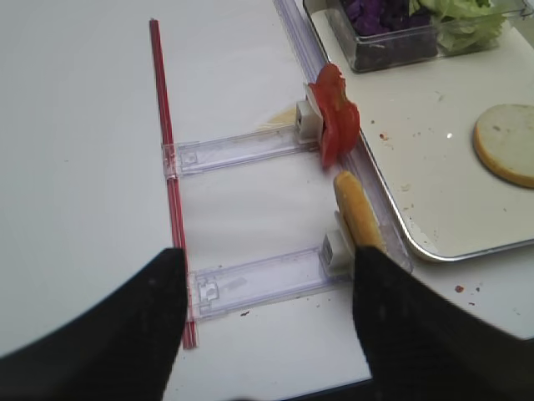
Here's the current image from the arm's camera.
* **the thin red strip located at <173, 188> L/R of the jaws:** left
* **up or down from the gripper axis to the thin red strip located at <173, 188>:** down
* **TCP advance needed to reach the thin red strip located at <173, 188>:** 25.5 centimeters
